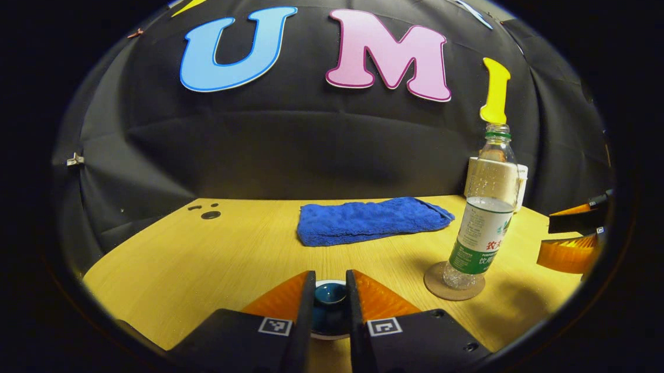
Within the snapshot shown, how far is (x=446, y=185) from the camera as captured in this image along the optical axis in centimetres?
18.1

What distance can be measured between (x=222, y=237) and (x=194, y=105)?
0.131 m

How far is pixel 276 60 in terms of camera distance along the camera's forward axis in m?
0.112

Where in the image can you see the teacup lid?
(329, 295)

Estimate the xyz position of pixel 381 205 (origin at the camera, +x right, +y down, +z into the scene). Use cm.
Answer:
(4.1, 1.8, 15.2)

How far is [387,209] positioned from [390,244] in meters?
0.041

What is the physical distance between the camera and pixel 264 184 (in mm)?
165

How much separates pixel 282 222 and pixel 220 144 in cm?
9.5

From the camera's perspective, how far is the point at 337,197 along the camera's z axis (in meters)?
0.176

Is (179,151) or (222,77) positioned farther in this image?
(179,151)

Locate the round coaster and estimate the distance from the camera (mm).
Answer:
(440, 286), 66 mm

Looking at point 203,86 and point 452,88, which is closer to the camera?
point 203,86

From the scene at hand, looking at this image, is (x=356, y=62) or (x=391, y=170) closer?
(x=356, y=62)

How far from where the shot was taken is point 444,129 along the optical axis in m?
0.150

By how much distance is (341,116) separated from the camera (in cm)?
13.9

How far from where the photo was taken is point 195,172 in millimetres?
148

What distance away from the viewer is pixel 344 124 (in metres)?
0.143

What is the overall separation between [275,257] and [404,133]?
0.147m

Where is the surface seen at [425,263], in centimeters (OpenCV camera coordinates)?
(5.2, 4.8, 8.6)
